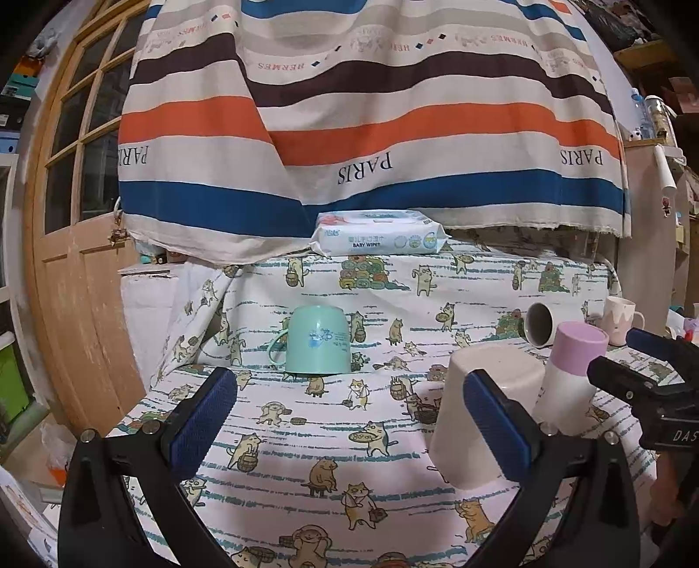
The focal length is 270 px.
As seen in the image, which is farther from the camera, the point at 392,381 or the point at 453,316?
the point at 453,316

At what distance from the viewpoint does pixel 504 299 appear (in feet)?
1.42

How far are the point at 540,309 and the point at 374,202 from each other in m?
0.37

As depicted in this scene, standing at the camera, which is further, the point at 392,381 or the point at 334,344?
the point at 334,344

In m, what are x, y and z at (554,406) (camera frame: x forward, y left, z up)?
(0.191, -0.206, -0.115)

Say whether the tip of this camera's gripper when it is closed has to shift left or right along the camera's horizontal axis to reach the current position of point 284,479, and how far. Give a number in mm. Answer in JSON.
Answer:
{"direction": "left", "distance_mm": 52}

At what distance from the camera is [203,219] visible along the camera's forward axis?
1.110ft

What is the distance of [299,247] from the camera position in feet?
1.41

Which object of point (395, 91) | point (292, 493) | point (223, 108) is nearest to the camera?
point (292, 493)

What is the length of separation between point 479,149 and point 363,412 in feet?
1.55

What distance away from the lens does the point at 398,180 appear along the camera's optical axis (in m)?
0.45

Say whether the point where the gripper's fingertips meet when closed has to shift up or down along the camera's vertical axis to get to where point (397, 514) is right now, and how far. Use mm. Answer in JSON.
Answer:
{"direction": "down", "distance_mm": 125}

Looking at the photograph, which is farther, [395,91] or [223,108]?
[395,91]

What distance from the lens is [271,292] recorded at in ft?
1.29

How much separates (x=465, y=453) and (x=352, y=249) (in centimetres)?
30.8

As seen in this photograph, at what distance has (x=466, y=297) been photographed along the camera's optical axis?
0.43 m

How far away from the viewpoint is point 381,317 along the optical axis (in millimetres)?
426

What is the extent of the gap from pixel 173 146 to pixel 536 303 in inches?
26.23

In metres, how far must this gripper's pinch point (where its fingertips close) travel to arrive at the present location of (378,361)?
0.26

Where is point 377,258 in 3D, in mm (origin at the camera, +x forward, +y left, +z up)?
(401, -44, 50)

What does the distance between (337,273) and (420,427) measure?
241 millimetres

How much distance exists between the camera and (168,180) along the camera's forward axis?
32.2 centimetres

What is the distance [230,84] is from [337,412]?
1.524 ft

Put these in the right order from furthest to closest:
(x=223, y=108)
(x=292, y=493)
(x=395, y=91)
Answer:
(x=395, y=91) > (x=223, y=108) > (x=292, y=493)

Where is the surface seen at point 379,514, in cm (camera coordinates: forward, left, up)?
(14.3, -2.3, -16.0)

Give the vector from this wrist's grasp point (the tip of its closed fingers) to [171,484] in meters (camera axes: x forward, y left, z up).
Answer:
(-0.085, 0.046, -0.016)

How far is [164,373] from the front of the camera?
32.8 centimetres
